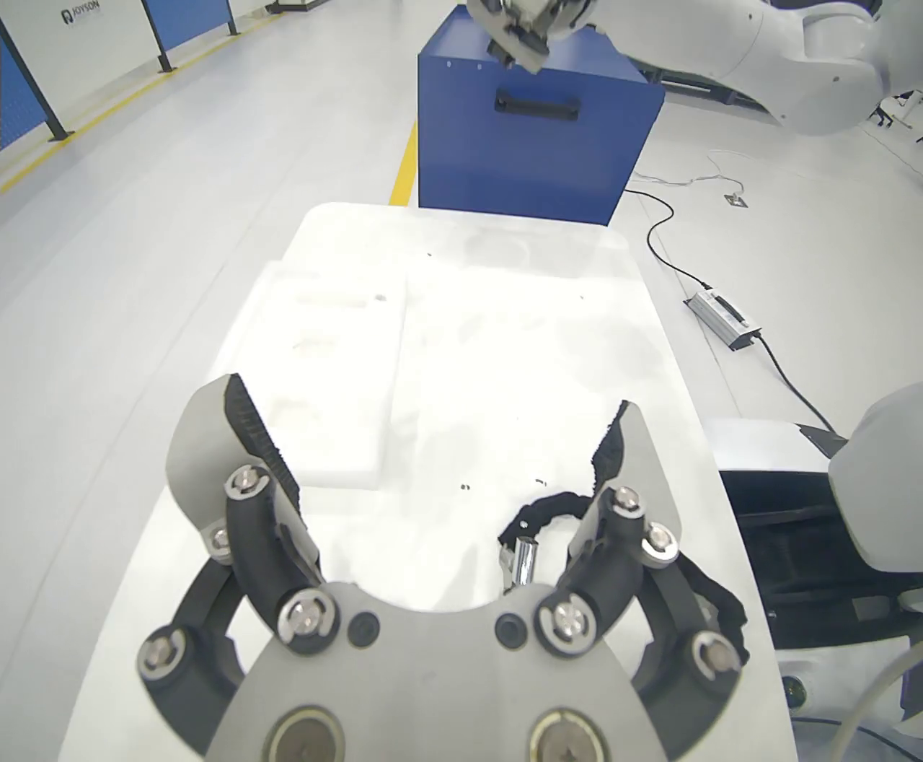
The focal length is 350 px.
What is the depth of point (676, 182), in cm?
207.0
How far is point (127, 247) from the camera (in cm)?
146.1
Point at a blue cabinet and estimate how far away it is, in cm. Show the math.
Pixel: (536, 138)
Opposite edges: (418, 104), (651, 127)
Apparent size = √((651 - 418)² + (127 - 104)²) = 234 px
Actual size ≈ 40.2 cm
Depth = focal length · actual size / apparent size = 350 · 40.2 / 234 = 60.1 cm
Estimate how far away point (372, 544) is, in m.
0.323
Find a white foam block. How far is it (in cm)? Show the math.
Pixel: (326, 359)
Opposite edges: (227, 364), (392, 391)
Apparent size = √((392 - 227)² + (391 - 364)²) = 167 px
Actual size ≈ 19.2 cm
Depth = focal length · actual size / apparent size = 350 · 19.2 / 167 = 40.2 cm
